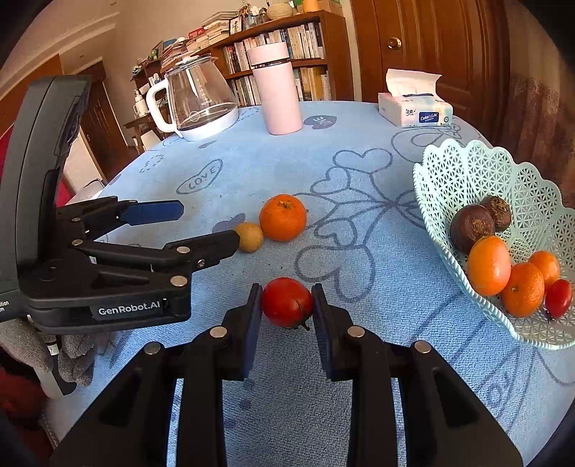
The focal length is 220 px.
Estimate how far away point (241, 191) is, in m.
0.25
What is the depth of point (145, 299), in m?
0.07
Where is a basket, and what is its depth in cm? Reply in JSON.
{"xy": [454, 175], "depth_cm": 16.8}
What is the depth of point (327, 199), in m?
0.21
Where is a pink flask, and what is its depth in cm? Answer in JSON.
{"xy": [270, 62], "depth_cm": 25.9}
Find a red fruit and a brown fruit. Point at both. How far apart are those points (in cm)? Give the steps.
Red fruit: at (286, 300), depth: about 10.7 cm
Brown fruit: at (472, 222), depth: about 12.7 cm
Gap across the image: about 15.1 cm
Depth gap = 12.7 - 10.7 = 2.0 cm
Distance = sqrt(gap across the image^2 + depth gap^2) = sqrt(15.1^2 + 2.0^2) = 15.2 cm
